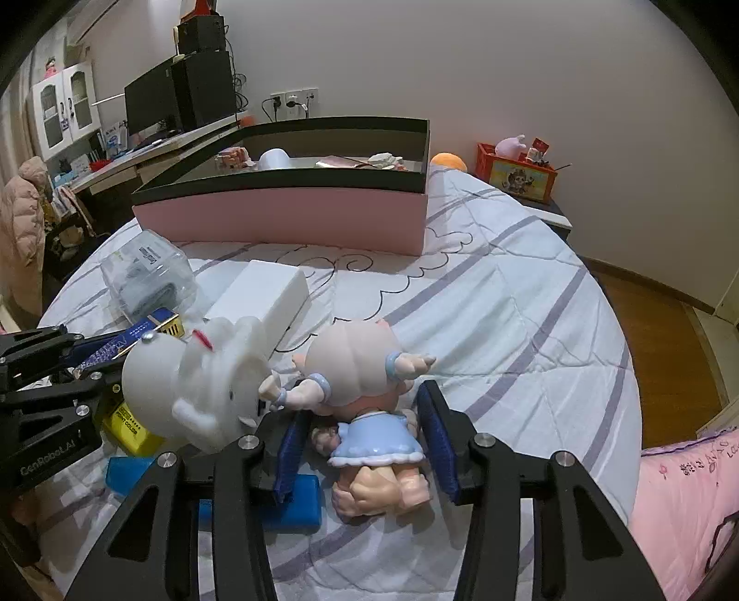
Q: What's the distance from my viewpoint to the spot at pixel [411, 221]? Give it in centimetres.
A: 17.0 centimetres.
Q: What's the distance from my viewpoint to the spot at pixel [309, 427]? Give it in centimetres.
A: 10.1 centimetres.
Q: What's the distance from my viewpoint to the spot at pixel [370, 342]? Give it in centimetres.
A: 10.0 centimetres.
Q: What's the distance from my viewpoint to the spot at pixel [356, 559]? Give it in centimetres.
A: 7.3 centimetres.
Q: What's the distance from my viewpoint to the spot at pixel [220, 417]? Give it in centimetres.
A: 7.8 centimetres.
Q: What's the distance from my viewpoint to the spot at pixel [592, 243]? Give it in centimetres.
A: 119.2 centimetres.
